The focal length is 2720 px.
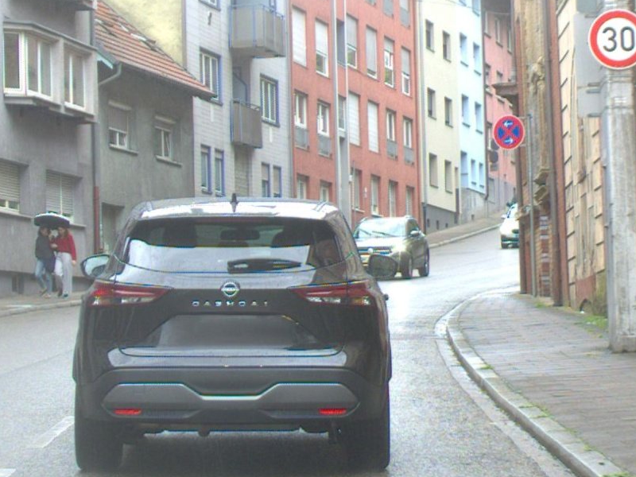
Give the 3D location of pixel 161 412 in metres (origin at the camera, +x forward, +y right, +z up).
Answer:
(14.70, -0.84, -0.93)

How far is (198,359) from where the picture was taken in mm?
14495

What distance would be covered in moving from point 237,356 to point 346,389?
0.62 metres

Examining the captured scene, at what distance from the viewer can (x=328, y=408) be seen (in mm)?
14699

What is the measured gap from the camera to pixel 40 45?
59.9 m

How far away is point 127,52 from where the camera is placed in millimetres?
66424

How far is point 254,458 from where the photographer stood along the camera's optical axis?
14.8 metres

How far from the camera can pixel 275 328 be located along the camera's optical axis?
47.6 ft

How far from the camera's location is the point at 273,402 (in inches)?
578

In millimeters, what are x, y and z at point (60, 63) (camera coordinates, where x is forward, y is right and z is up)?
(60979, -5757, 3900)

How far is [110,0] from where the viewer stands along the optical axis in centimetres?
6470

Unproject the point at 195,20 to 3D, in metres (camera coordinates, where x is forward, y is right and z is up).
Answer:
(75.50, -3.40, 6.02)

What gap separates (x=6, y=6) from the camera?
57.9 m
